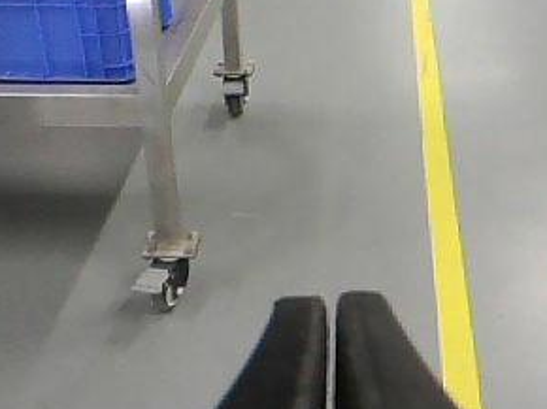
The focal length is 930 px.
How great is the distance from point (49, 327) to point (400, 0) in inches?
65.96

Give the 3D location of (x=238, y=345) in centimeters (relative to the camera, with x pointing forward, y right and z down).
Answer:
(153.0, -5.5, 22.7)

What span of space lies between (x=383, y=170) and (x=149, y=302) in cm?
60.8

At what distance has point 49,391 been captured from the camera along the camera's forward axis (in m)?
1.468

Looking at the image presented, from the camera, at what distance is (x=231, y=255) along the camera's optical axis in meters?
1.740

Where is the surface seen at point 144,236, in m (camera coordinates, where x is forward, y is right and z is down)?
(1.813, -0.246, 0.060)

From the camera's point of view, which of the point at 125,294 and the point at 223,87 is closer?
the point at 125,294

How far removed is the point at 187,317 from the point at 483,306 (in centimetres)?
49.7

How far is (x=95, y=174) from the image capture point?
6.649 ft

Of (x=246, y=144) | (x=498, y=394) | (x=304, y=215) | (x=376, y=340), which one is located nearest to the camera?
(x=376, y=340)

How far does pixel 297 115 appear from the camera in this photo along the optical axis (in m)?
2.206

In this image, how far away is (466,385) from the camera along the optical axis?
1.413 metres

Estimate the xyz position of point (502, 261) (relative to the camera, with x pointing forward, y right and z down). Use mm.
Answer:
(1673, 412, 102)

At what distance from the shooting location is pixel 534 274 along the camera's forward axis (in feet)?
5.366

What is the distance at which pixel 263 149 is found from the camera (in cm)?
207.1

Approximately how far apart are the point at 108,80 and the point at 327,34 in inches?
48.31

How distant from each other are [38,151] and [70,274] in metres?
0.495

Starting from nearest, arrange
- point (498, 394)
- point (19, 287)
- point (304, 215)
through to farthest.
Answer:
point (498, 394)
point (19, 287)
point (304, 215)

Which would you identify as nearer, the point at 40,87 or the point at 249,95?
the point at 40,87

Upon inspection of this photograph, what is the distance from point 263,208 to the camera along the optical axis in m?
1.870

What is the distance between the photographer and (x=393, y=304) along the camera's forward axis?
1588 millimetres

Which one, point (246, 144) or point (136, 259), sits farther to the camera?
point (246, 144)

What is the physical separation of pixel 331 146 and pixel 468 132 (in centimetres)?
31.7
